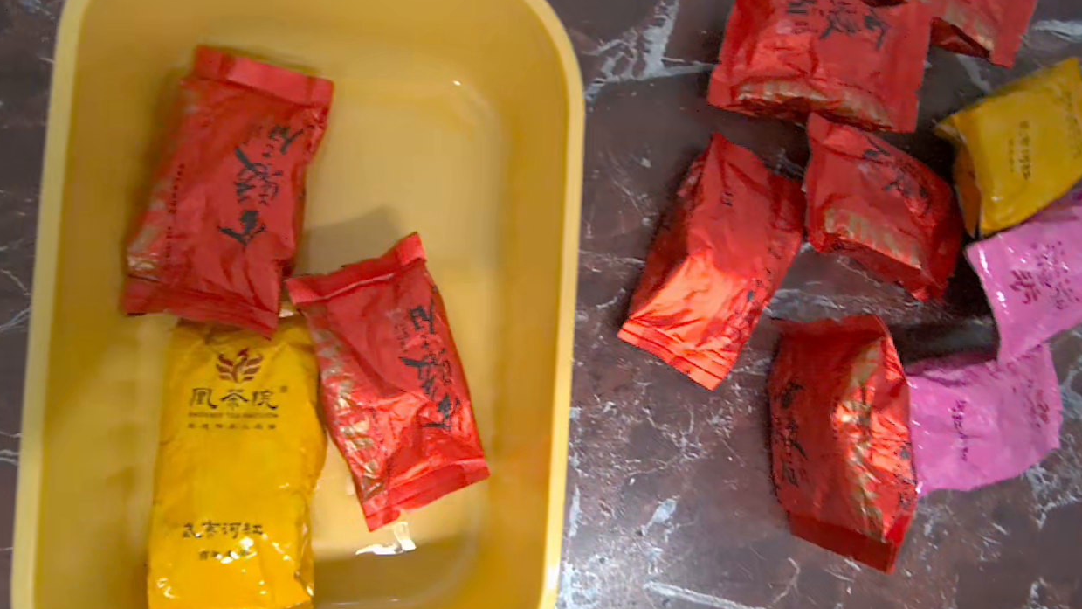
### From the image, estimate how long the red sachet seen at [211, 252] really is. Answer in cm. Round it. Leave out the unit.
10

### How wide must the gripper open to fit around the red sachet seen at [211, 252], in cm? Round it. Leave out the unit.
5

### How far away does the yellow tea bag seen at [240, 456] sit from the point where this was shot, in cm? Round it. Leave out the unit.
20

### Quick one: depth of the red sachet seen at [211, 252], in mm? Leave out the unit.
210

